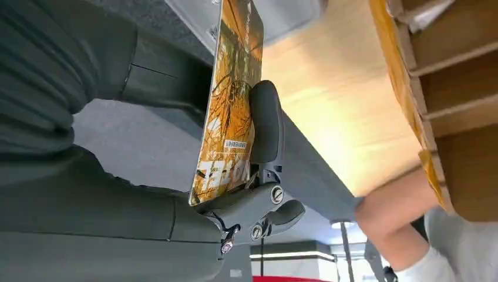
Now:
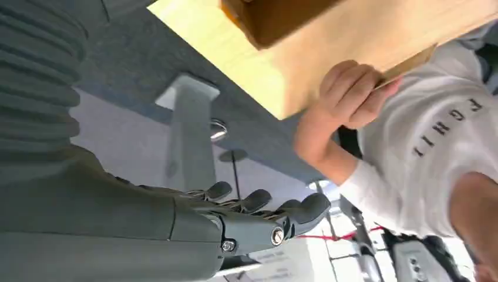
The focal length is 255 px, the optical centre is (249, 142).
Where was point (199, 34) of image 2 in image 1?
[314, 121]
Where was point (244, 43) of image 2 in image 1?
[358, 133]
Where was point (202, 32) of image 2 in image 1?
[317, 120]
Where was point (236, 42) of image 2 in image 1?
[350, 131]
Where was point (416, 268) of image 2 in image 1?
out of view
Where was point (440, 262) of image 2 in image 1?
out of view
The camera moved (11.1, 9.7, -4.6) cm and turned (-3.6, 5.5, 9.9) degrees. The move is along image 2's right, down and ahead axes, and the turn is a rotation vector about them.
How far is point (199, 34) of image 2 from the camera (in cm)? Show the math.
In image 1: (314, 121)
Lens distortion: small
With the camera's turn undone = (314, 121) rotated by (3.6, -5.5, -9.9) degrees = (283, 97)
Shift in x = 283 - 199 = 84 px
Pixels from centre = 283 - 249 = 34 px
Depth = (focal length · move right - pixels from centre · move ahead) / shift = (255 · 11.1 - 34 · (-4.6)) / 84 = (2830.5 - (-156.4)) / 84 = 2986.9 / 84 = 35.6 cm
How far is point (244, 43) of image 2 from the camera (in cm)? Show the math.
In image 1: (358, 133)
Lens distortion: small
With the camera's turn undone = (358, 133) rotated by (3.6, -5.5, -9.9) degrees = (326, 102)
Shift in x = 326 - 244 = 82 px
Pixels from centre = 326 - 249 = 77 px
Depth = (focal length · move right - pixels from centre · move ahead) / shift = (255 · 11.1 - 77 · (-4.6)) / 82 = (2830.5 - (-354.2)) / 82 = 3184.7 / 82 = 38.8 cm
